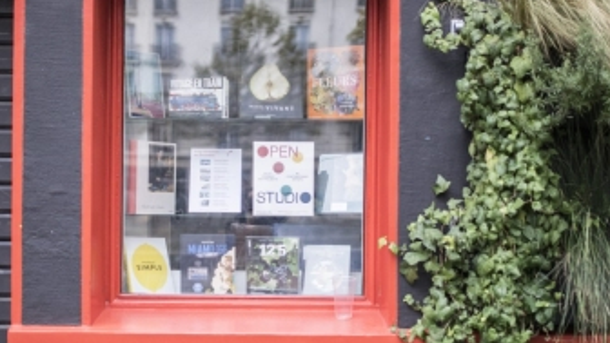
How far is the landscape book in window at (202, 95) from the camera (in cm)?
537.1
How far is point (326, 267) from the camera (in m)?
5.367
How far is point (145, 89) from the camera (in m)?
5.348
